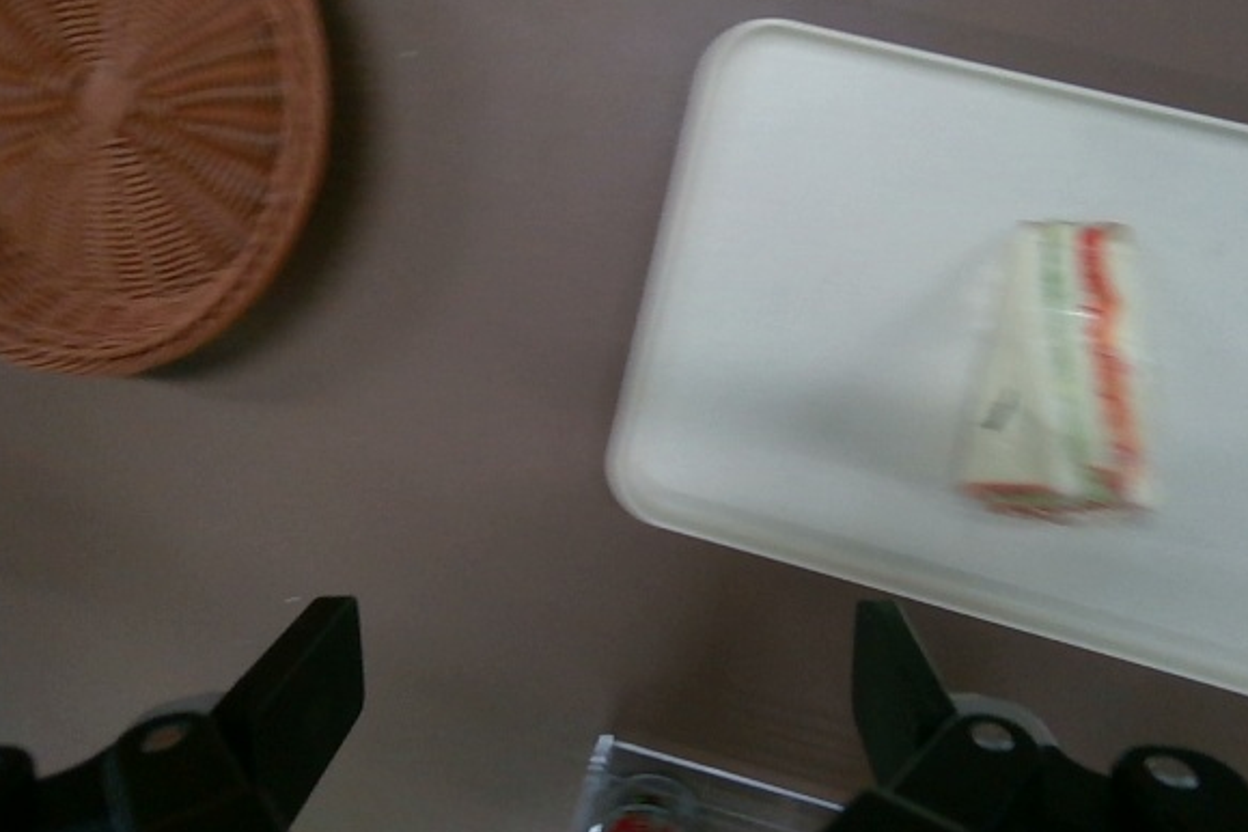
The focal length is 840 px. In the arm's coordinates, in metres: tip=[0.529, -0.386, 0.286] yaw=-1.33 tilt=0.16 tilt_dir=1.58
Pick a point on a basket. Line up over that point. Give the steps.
Basket: pixel (156, 93)
Going straight down, the gripper lands at: (733, 371)
Gap right in the picture ≈ -0.313 m
Gap up in the picture ≈ 0.151 m
Picture right, in the arm's axes = (cos(yaw), sin(yaw)) = (cos(-1.33), sin(-1.33)) = (0.238, -0.971)
Picture up, in the arm's axes = (-sin(yaw), cos(yaw)) = (0.971, 0.238)
Move = gap right × picture right + gap up × picture up = -0.313 × (0.238, -0.971) + 0.151 × (0.971, 0.238) = (0.072, 0.340) m
Target = tip + move = (0.529, -0.386) + (0.072, 0.340) = (0.601, -0.046) m
Distance to move = √(0.072² + 0.340²) = 0.348 m
Lined up before the move (within 0.02 m)? 0.348 ≥ 0.02, so no
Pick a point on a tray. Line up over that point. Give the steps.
Tray: pixel (854, 184)
Going straight down, the gripper lands at: (733, 371)
Gap right in the picture ≈ 0.060 m
Gap up in the picture ≈ 0.094 m
Picture right, in the arm's axes = (cos(yaw), sin(yaw)) = (cos(-1.33), sin(-1.33)) = (0.238, -0.971)
Picture up, in the arm's axes = (-sin(yaw), cos(yaw)) = (0.971, 0.238)
Move = gap right × picture right + gap up × picture up = 0.060 × (0.238, -0.971) + 0.094 × (0.971, 0.238) = (0.106, -0.036) m
Target = tip + move = (0.529, -0.386) + (0.106, -0.036) = (0.635, -0.422) m
Distance to move = √(0.106² + (-0.036)²) = 0.112 m
Lined up before the move (within 0.02 m)? 0.112 ≥ 0.02, so no
